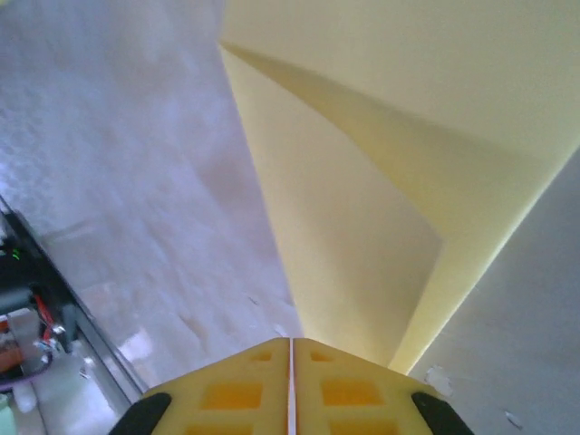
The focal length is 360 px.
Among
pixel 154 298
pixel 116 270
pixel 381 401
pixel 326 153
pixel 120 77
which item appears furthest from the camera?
pixel 116 270

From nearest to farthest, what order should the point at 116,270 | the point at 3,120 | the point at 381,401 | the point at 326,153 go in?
the point at 381,401 < the point at 326,153 < the point at 116,270 < the point at 3,120

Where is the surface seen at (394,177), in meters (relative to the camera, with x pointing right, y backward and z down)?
(0.025, -0.084, -0.010)

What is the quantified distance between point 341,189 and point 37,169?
0.305 metres

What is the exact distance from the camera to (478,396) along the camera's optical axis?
8.2 centimetres

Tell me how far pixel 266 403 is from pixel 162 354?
6.48 inches

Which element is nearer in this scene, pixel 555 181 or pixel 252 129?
pixel 555 181

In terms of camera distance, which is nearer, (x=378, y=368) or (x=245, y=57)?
(x=378, y=368)

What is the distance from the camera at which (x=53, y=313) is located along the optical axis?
342 mm

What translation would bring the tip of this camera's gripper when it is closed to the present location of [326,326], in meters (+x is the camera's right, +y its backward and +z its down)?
(0.011, -0.017, -0.003)

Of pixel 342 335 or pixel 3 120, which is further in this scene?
pixel 3 120

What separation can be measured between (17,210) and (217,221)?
379 millimetres

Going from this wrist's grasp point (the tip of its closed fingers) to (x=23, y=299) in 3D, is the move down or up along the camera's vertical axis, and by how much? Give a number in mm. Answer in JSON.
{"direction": "down", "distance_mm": 42}

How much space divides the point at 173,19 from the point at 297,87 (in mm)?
65

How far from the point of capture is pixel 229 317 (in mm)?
146

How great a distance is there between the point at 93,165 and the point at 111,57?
0.232 feet

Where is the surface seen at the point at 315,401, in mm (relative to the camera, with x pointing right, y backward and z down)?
(4, -61, 31)

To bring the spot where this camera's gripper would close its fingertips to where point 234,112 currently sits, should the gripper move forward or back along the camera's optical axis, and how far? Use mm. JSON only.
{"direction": "forward", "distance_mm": 23}

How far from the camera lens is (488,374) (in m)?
0.079

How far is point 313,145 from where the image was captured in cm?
9.8

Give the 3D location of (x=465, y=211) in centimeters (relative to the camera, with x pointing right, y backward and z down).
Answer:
(3.7, -7.5, -0.2)

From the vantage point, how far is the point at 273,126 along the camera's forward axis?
4.19 inches

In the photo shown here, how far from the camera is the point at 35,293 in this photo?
35.4cm

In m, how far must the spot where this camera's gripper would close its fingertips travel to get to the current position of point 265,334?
0.041

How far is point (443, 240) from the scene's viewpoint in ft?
0.260

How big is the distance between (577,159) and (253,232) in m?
0.090

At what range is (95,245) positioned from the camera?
0.787ft
